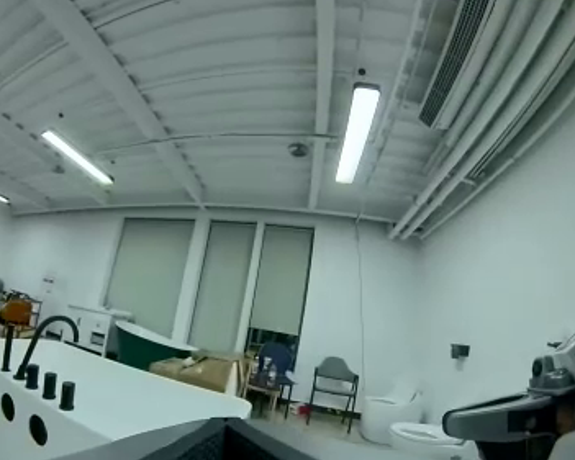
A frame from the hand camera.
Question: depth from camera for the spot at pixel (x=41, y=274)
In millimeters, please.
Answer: Around 3474 mm

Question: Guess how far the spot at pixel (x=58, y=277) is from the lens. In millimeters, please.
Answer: Around 3452 mm

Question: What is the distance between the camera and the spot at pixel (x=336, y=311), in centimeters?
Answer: Around 330.4 cm

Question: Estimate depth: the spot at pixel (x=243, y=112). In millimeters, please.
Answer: Around 2477 mm

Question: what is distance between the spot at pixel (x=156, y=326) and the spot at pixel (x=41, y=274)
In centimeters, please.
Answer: Around 309.4 cm

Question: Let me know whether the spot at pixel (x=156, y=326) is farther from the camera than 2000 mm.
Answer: Yes

